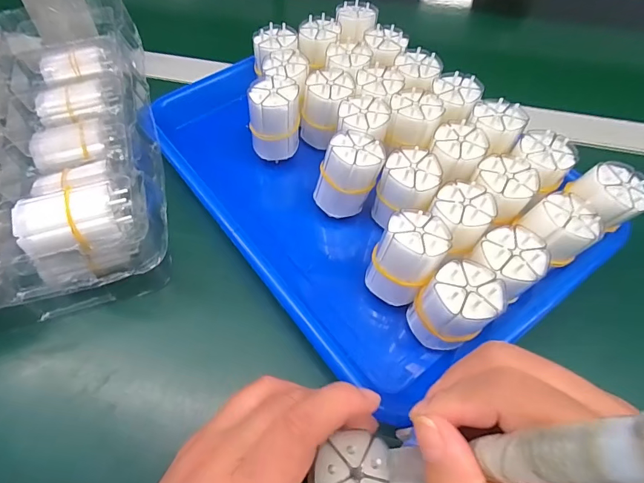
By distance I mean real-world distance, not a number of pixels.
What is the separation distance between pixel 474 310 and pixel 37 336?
28.7 cm

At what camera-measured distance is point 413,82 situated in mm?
335

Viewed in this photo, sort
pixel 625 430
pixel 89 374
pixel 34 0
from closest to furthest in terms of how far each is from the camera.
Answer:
pixel 625 430, pixel 89 374, pixel 34 0

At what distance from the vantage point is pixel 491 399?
15.2cm

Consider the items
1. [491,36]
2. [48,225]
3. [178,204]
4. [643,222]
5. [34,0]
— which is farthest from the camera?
[491,36]

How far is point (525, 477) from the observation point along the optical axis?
5.29 inches

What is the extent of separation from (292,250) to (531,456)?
0.210m

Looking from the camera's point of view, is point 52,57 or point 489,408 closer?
point 489,408

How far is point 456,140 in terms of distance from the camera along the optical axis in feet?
0.975

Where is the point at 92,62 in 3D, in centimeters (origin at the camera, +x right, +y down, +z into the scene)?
(-22.0, -17.1, 36.4)

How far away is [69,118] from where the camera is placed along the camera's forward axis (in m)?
0.336

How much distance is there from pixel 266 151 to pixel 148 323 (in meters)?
0.166

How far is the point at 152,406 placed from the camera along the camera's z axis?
0.245 metres

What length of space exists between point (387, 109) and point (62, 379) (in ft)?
0.974

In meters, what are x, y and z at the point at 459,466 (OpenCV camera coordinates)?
(0.047, 0.079, 0.147)

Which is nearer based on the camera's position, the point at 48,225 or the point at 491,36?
the point at 48,225

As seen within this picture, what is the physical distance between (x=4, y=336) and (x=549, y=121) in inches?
47.83

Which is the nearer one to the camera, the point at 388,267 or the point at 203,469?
the point at 203,469

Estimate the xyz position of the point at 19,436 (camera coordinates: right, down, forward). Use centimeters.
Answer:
(-18.6, 12.0, 23.0)

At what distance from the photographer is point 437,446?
0.153 m

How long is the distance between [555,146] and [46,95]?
16.21 inches

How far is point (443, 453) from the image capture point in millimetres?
151

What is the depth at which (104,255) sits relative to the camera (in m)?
0.270
